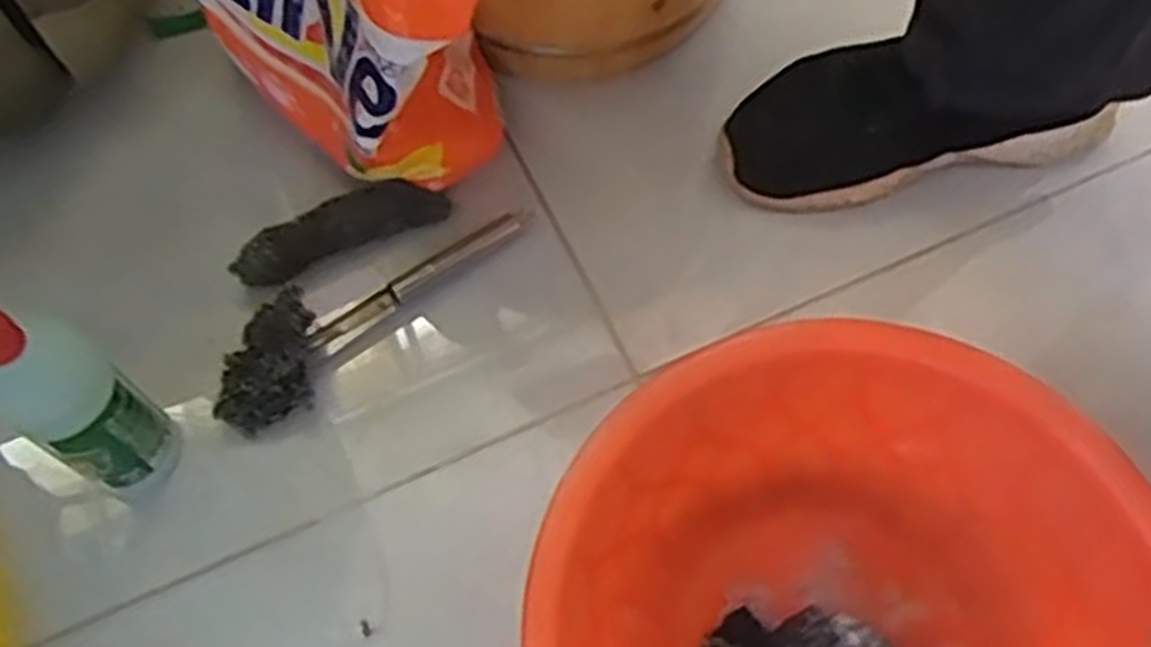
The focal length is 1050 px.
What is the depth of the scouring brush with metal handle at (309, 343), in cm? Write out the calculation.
Edges: (244, 435), (513, 212)
Actual span ≈ 24.1 cm
Apparent span = √((513 − 244)² + (435 − 212)²) = 349 px
Distance from the camera = focal length × actual span ÷ apparent span = 1050 × 24.1 ÷ 349 = 72.5 cm
